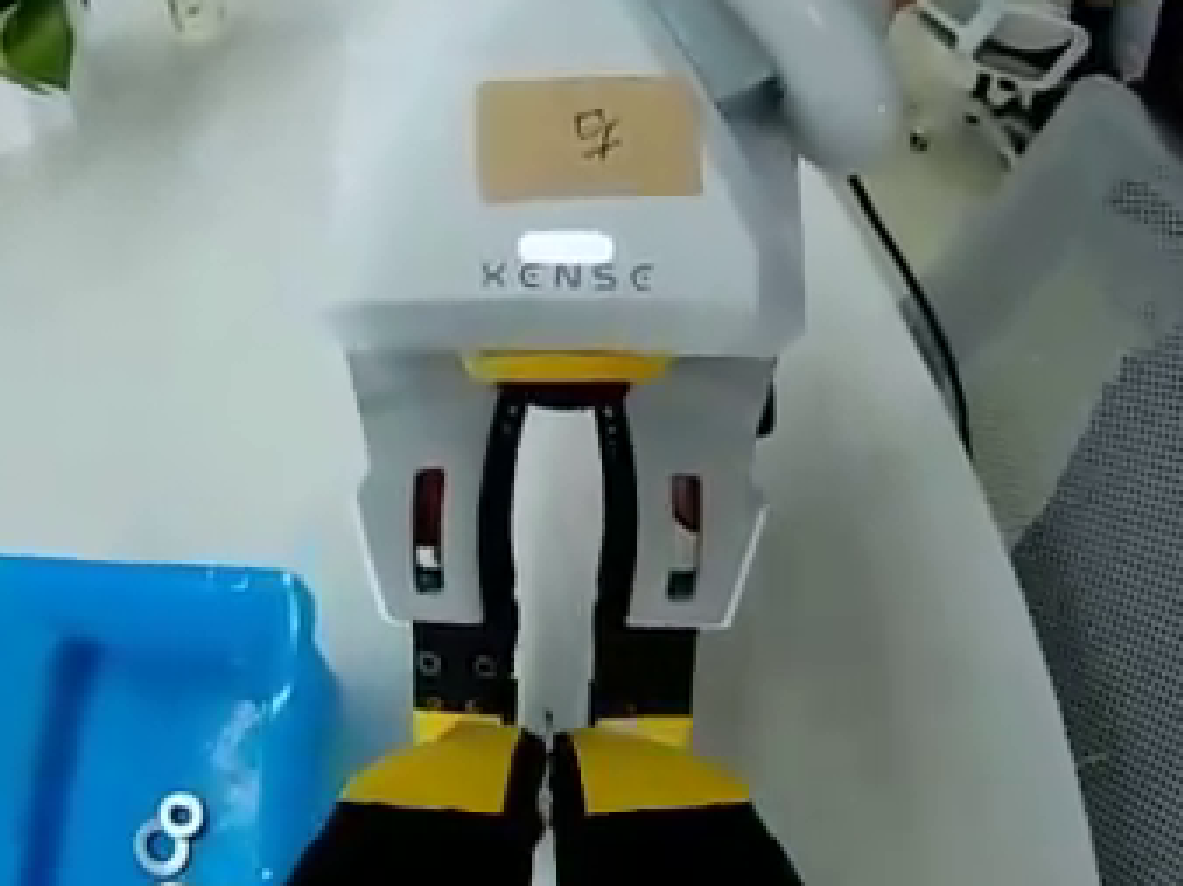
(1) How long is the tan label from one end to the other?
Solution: roughly 2.6 cm
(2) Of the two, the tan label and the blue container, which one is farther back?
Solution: the blue container
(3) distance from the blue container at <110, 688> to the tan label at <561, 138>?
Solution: roughly 23.6 cm
